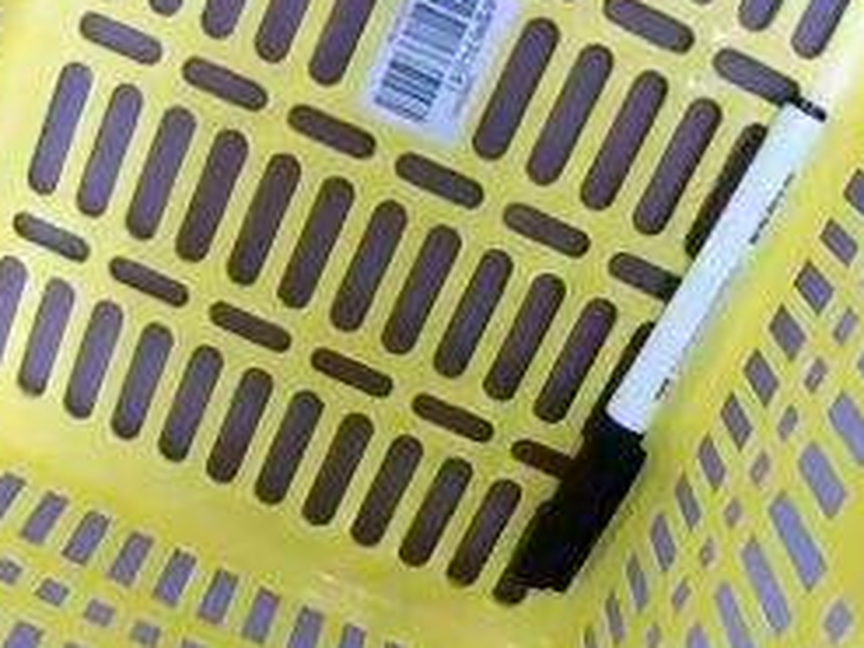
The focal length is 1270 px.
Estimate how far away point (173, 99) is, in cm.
28.9
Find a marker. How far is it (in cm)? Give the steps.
Position in the image: (610, 457)
Edges: (534, 587), (819, 109)
Size in the image = sqrt((819 - 534)^2 + (587 - 109)^2) = 557 px
Real size: about 14.0 cm
Depth = focal length * real size / size in the image = 1270 * 14.0 / 557 = 31.9 cm
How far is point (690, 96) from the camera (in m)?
0.279
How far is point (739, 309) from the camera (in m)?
0.293
